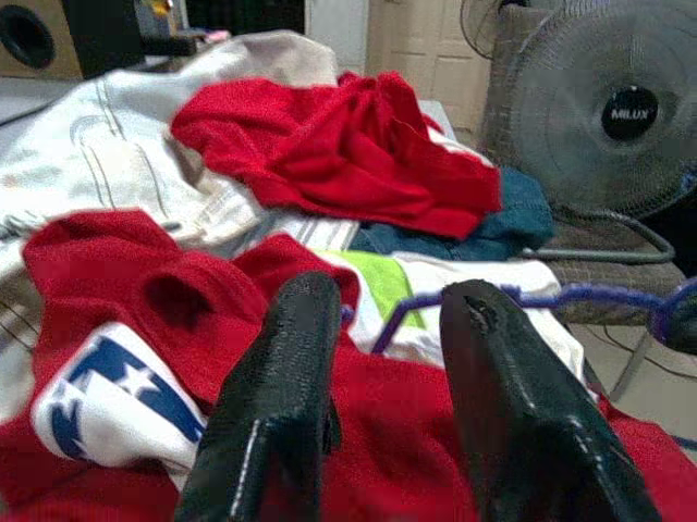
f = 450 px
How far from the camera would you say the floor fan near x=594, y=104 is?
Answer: 76.0 centimetres
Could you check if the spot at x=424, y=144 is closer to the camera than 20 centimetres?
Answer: Nope
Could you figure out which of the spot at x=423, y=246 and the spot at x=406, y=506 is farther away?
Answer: The spot at x=423, y=246
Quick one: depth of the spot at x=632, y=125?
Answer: 75.8 centimetres
